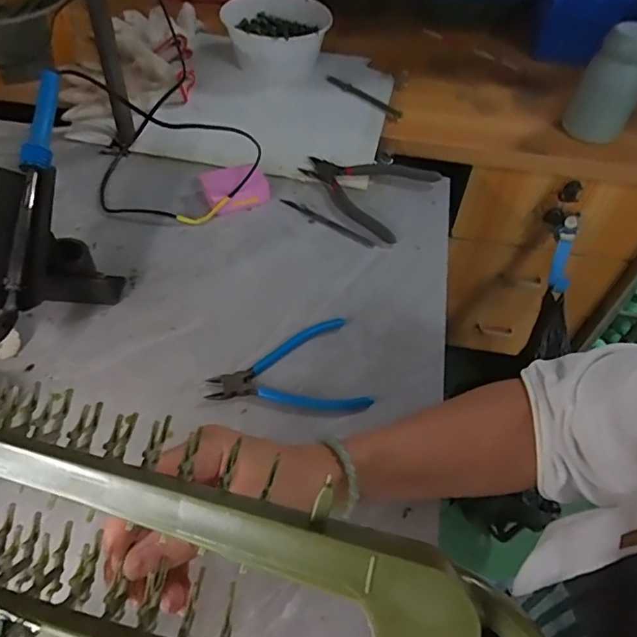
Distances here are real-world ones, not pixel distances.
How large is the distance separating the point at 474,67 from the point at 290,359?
76.2cm

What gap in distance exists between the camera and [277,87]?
2.606ft

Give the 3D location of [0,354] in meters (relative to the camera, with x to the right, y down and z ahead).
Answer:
(-0.308, 0.035, 0.492)

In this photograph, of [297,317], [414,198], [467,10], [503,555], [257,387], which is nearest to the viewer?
[257,387]

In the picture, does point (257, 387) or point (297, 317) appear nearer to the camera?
point (257, 387)

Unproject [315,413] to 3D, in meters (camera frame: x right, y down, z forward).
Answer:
(-0.003, 0.087, 0.462)

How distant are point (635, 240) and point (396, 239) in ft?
1.50

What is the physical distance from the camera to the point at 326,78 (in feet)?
2.73

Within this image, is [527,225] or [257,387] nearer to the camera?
[257,387]

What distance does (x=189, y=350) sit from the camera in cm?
50.1

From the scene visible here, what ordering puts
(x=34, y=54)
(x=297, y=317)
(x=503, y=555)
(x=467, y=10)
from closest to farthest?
(x=297, y=317), (x=34, y=54), (x=467, y=10), (x=503, y=555)

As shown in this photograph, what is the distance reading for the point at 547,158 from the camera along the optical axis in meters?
0.71

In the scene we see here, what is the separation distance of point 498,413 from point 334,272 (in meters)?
0.26

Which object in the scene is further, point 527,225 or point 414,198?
point 527,225

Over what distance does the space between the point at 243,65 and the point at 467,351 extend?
71.0 centimetres

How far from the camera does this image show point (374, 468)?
32.2cm

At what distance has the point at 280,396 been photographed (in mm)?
468

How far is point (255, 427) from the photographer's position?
18.00 inches

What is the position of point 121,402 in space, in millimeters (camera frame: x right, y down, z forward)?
(-178, 76, 458)

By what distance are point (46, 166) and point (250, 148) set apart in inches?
9.17

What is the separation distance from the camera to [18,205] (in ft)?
1.57

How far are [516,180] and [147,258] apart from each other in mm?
547

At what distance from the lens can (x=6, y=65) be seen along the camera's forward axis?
2.506 ft
